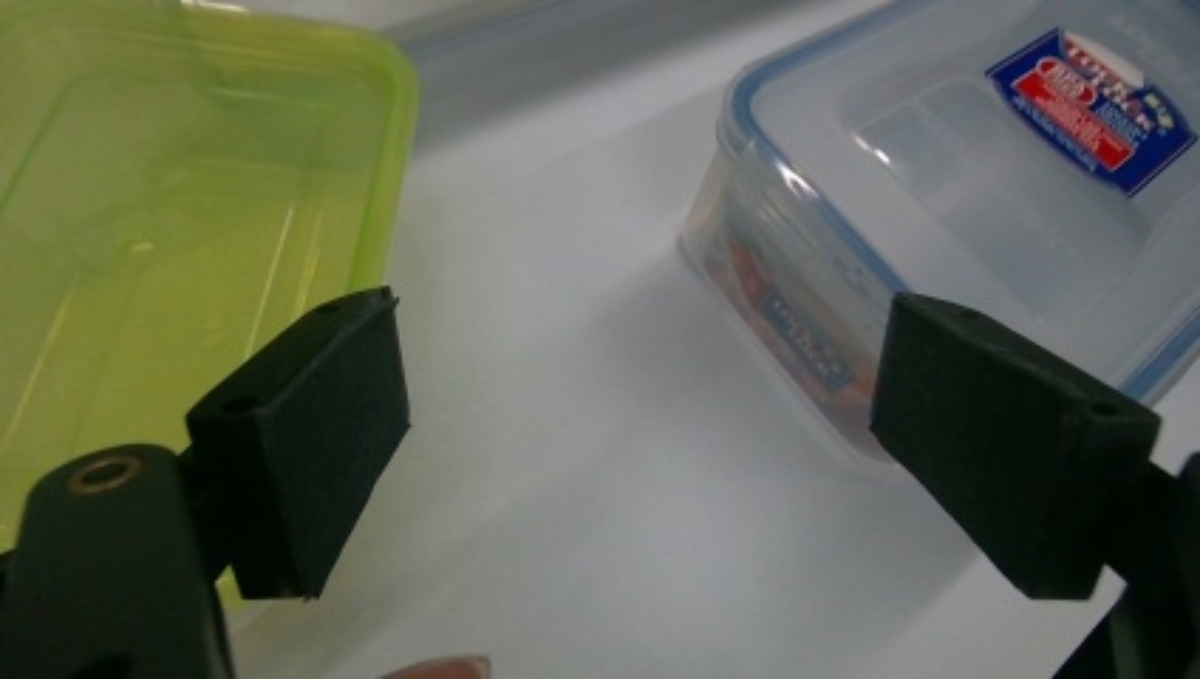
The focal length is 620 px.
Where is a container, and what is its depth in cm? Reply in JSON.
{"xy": [955, 162], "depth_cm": 15.7}
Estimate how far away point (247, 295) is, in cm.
18.4
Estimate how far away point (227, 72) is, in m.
0.176
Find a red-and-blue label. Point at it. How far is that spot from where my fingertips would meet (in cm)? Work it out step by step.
Where the fingertips would meet: at (627, 313), depth ≈ 10.8 cm
Red-and-blue label: at (1085, 100), depth ≈ 17.3 cm
Forward = object depth - fingertip depth = 17.3 - 10.8 = 6.5 cm
Right of the fingertips ≈ 13.3 cm
Down from the fingertips ≈ -6.4 cm
Distance = √(forward² + right² + down²) = √(6.5² + 13.3² + (-6.4)²) = 16.1 cm
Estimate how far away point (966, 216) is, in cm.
15.1
